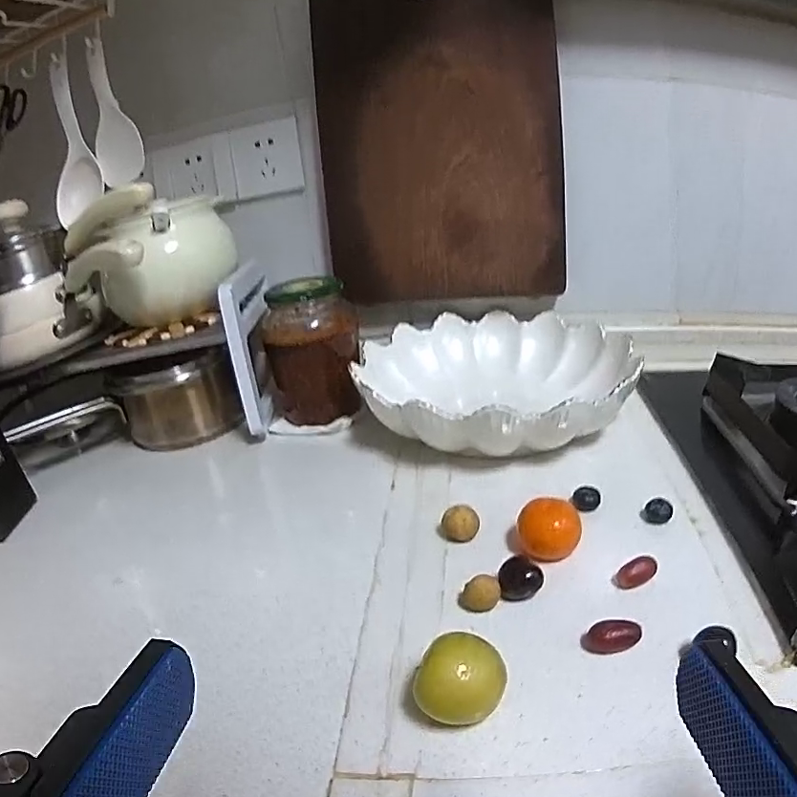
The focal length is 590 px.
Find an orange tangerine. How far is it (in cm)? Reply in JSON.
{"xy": [549, 527], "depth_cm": 38.6}
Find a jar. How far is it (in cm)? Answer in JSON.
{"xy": [311, 351], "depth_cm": 56.6}
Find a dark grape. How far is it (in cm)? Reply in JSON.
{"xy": [521, 575], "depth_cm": 36.2}
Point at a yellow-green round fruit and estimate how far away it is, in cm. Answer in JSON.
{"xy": [459, 678], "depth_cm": 27.1}
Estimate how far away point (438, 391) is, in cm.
63.9
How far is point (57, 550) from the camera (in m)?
0.458
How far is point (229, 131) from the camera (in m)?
0.584
